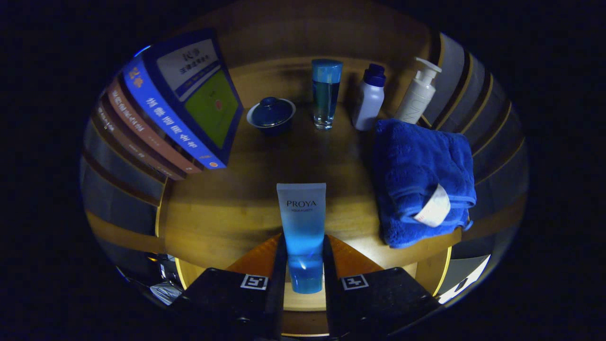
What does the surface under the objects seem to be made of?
It looks like wood.
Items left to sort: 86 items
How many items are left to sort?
There are 86 items left to sort.
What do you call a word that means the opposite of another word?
An antonym.
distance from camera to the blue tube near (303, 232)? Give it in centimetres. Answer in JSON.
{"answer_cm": 12.0}
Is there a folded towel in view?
Yes, there is.
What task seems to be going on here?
The gripper seems to be picking up or placing a tube of PROYA product.
